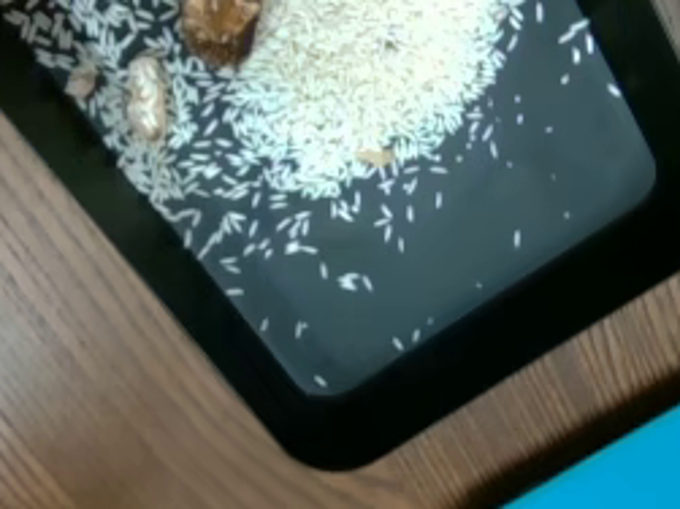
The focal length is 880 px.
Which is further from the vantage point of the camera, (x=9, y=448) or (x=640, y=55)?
(x=9, y=448)

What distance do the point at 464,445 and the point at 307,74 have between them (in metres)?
0.170

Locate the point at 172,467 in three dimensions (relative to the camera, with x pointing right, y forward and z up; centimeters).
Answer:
(-7.0, 36.0, -8.8)

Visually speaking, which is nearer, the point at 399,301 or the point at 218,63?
the point at 218,63

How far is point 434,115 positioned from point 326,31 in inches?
1.93

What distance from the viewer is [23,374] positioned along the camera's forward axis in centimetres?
33.8

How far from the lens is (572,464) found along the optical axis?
1.257 feet

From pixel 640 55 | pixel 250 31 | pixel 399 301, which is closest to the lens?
pixel 250 31

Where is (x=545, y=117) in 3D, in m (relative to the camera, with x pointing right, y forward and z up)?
(0.076, 0.327, 0.050)

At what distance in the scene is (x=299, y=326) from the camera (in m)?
0.343

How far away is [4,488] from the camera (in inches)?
13.92

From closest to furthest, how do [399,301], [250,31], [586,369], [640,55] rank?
[250,31]
[640,55]
[399,301]
[586,369]

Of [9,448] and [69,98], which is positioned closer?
[69,98]

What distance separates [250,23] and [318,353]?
0.130 meters

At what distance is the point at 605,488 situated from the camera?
0.388 m

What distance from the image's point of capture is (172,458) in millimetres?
359

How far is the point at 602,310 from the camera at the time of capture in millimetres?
327

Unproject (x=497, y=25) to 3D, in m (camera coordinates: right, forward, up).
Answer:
(0.055, 0.313, 0.079)

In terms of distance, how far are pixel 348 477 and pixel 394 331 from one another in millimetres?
71

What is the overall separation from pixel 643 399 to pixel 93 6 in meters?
0.269

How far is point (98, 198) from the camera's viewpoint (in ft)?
1.024

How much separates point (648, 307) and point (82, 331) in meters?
0.227

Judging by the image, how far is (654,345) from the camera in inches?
14.50
